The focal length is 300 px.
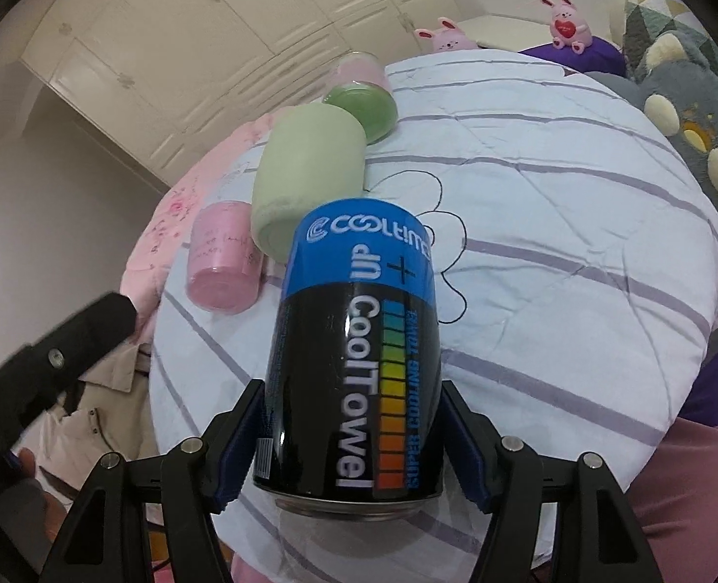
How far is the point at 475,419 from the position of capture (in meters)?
0.083

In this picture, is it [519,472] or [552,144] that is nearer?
[519,472]

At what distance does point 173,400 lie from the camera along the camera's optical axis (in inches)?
8.41

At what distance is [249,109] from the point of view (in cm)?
161.6

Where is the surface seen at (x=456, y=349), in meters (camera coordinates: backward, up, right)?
(-0.129, -0.025, 0.044)

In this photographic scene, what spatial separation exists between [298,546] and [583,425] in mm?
141

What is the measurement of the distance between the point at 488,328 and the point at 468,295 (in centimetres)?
2.0

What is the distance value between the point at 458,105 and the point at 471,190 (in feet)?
0.397

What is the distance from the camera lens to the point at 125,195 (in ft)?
8.202

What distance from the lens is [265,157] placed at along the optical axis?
187 mm

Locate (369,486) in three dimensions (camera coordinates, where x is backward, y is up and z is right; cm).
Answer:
(-6.9, -5.2, 0.3)

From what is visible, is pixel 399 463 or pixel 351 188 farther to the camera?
pixel 351 188

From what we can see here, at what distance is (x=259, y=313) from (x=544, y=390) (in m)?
0.184

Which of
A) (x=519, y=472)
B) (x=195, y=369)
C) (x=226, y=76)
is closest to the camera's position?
(x=519, y=472)

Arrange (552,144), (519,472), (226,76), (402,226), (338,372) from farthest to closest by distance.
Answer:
(226,76) → (552,144) → (402,226) → (338,372) → (519,472)

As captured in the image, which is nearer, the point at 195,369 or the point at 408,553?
the point at 408,553

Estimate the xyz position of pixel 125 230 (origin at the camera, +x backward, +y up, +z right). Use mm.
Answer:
(-2388, 667, -2378)

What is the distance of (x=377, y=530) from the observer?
10.0 cm

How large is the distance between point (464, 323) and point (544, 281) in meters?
0.044

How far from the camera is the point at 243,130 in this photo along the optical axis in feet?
4.167

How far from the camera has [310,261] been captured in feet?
0.338

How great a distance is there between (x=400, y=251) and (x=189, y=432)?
20.2 centimetres

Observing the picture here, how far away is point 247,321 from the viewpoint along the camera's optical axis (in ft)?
0.696
